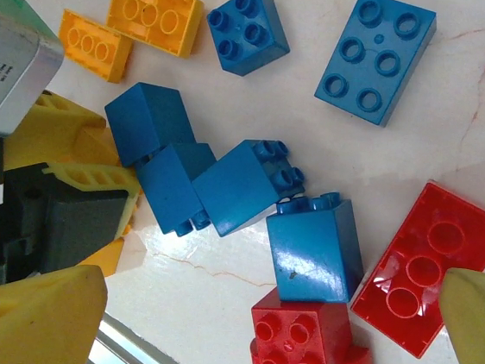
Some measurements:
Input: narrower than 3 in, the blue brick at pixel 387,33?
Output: Yep
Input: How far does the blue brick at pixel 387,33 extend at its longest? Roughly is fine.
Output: ~2 in
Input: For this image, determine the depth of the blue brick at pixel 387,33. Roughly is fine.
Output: ~5 in
